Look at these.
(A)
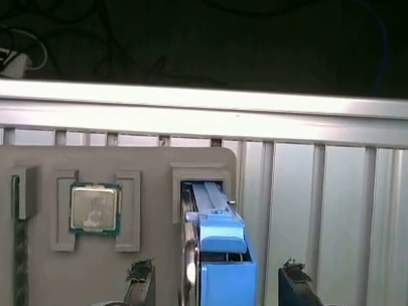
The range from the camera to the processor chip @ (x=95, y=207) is 28.1 centimeters.
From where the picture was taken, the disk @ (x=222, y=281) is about 14.9 centimeters away.
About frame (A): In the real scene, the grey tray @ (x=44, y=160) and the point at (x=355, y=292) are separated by 25.6 centimeters, point to point.
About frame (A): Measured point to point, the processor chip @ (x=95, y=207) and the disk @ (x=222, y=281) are 15.7 centimeters apart.
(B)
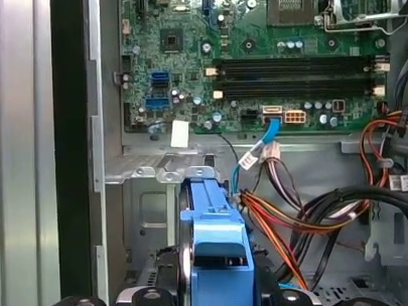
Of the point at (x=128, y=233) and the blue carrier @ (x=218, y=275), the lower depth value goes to the blue carrier @ (x=218, y=275).
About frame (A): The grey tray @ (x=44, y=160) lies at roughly 28.6 centimeters from the camera.
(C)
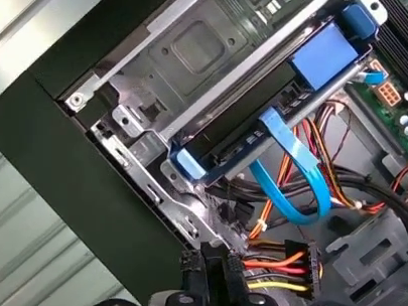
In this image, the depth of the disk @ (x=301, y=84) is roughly 19.5 centimeters.
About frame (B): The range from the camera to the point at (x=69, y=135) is 22.0 centimeters.
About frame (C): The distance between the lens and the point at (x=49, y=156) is 17.7 centimeters.
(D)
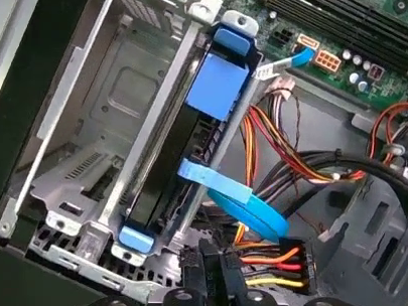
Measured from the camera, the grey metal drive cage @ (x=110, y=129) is 34.0 centimeters away.
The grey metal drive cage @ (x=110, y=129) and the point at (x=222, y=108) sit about 17.7 centimeters from each other.
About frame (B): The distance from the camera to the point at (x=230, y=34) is 36.6 centimeters.
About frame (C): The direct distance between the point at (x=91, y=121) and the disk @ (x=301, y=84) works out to 10.2 centimeters.
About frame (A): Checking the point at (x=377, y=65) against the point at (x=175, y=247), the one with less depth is the point at (x=175, y=247).
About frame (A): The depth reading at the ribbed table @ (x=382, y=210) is 31.5 centimeters.
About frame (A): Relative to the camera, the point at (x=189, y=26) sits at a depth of 109.8 centimeters.
